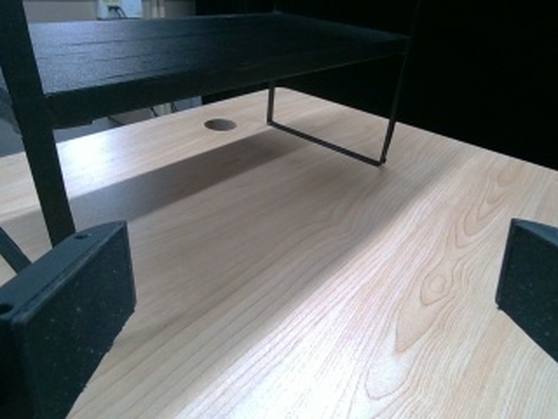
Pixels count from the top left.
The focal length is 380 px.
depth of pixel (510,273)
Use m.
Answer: 0.088 m
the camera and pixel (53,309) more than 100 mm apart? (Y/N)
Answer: N
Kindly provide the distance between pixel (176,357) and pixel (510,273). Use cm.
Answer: 24.7 cm
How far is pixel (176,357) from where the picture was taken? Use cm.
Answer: 27.7 cm
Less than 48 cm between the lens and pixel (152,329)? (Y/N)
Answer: Y
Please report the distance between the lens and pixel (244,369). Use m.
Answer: 0.273 m
